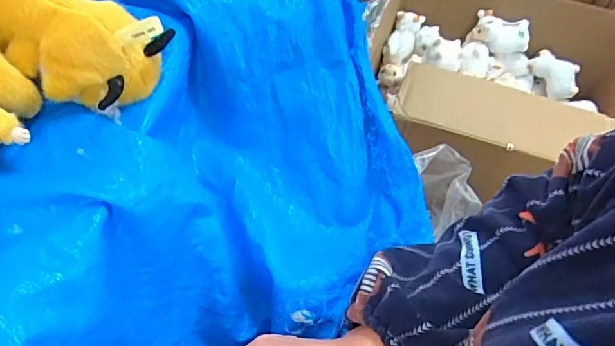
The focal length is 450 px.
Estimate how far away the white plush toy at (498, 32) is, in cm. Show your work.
Endpoints: (467, 35), (530, 35)
Physical size ≈ 15.1 cm
Size in the image = 530 − 467 = 63 px
Depth = focal length × physical size / size in the image = 450 × 15.1 / 63 = 107.9 cm
